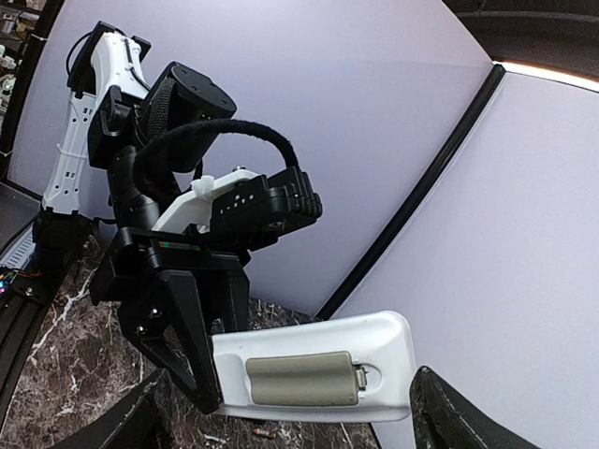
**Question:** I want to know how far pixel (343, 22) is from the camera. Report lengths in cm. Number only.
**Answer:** 60.9

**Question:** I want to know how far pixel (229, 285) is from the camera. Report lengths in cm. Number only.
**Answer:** 19.4

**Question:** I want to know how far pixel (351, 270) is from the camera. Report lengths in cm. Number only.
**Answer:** 96.7

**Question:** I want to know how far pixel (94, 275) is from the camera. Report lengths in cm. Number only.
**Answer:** 17.1

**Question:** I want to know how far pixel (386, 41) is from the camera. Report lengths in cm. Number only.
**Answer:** 65.2

